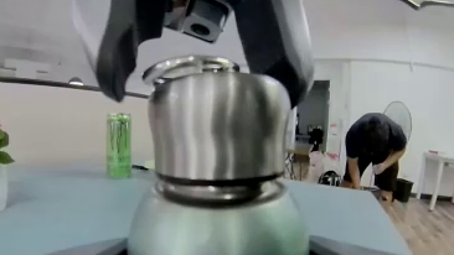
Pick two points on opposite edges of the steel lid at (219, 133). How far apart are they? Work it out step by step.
True span ≈ 4.0 cm
Edge pixels: (219, 71), (219, 186)
Apparent span = 186 − 71 = 115 px
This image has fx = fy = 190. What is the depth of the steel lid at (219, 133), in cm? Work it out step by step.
Distance = focal length × true span ÷ apparent span = 190 × 4.0 ÷ 115 = 6.6 cm
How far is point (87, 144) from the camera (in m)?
0.61
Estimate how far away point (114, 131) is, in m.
0.39
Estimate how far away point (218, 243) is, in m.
0.06
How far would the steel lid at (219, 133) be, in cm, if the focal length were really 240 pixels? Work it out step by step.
Distance = focal length × true span ÷ apparent span = 240 × 4.0 ÷ 115 = 8.3 cm
